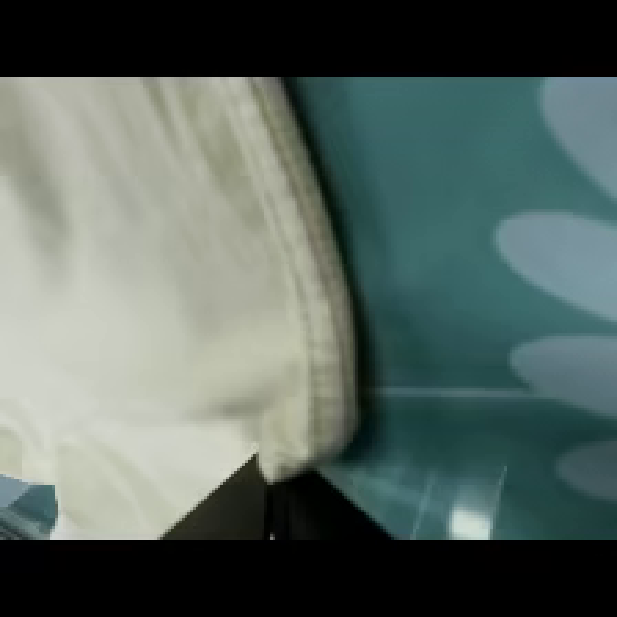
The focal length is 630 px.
How far is point column 337, row 133 from where the picture was taken?
Options: 11.4 cm | 20.1 cm
11.4 cm

I'd like the distance from the camera to point column 604, row 260.
Options: 9.8 cm | 1.2 cm | 2.4 cm | 4.9 cm
9.8 cm

Of point column 353, row 210 and point column 497, row 172, which one is farther from the camera?
Options: point column 353, row 210 | point column 497, row 172
point column 353, row 210

Where along the depth axis is point column 450, row 235, counting from the camera?
Options: 11.3 cm | 17.8 cm | 28.1 cm
11.3 cm

point column 329, row 191 vs point column 243, row 508, which is further away
Options: point column 329, row 191 | point column 243, row 508
point column 243, row 508

In the actual world, point column 353, row 210 is how far from point column 243, row 508?
Options: 7.1 cm | 4.1 cm
7.1 cm

Estimate the real-world distance between point column 329, row 191 and point column 337, row 133. I need it in cm.
1.2 cm

